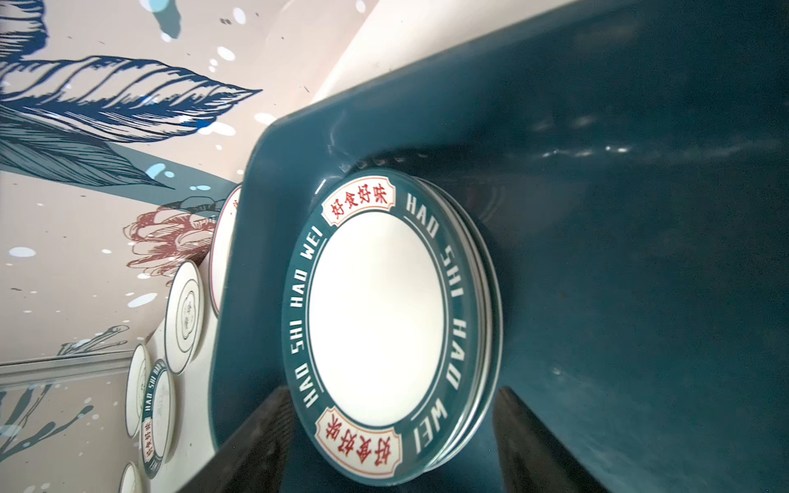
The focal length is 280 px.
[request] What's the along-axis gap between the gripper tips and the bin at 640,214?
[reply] Around 54 mm forward.
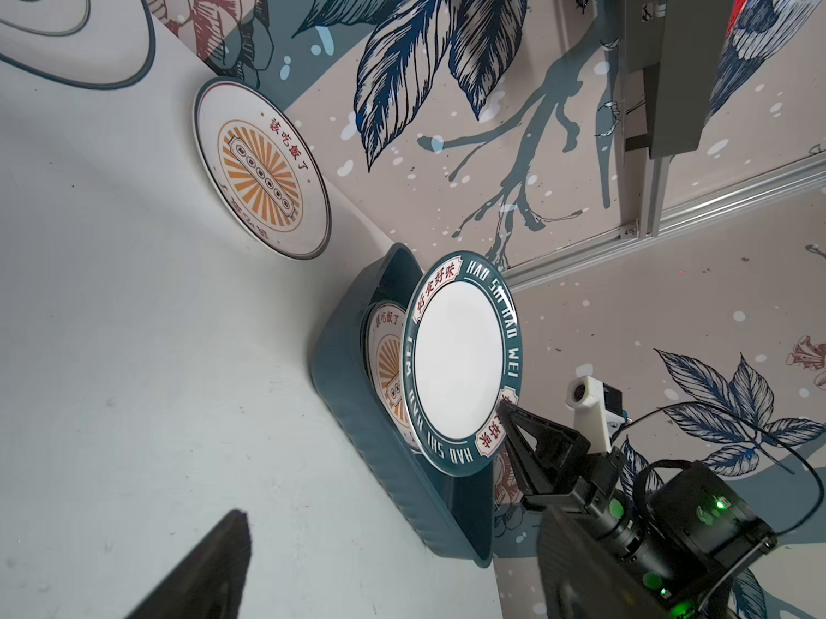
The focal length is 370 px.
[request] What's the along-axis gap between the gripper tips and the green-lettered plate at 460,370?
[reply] Around 219 mm forward.
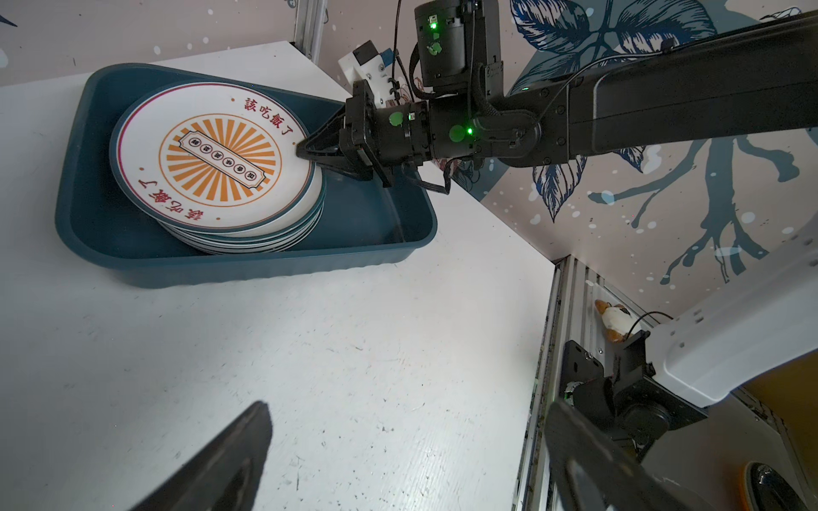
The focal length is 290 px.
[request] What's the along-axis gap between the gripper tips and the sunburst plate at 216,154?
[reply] Around 264 mm forward.
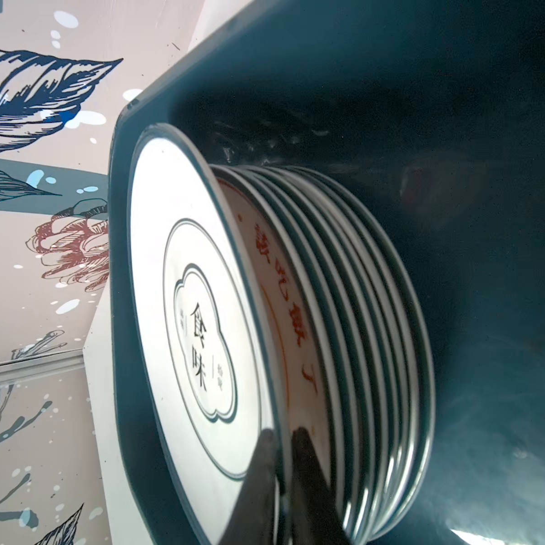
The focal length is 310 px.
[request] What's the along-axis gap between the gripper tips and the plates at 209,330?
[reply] Around 52 mm forward.
